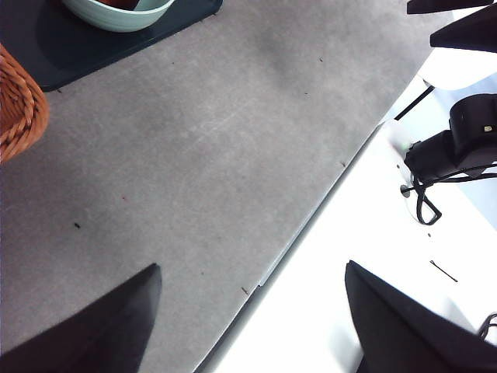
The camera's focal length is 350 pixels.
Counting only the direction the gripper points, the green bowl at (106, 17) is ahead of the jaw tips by 23.3 centimetres.
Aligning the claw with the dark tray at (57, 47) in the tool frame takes 17.9 centimetres to the left and 7.8 centimetres up.
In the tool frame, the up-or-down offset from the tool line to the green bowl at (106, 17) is 10.1 centimetres up.
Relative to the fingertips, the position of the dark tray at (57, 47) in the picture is higher.
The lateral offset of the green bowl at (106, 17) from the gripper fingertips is 12.9 centimetres to the left.
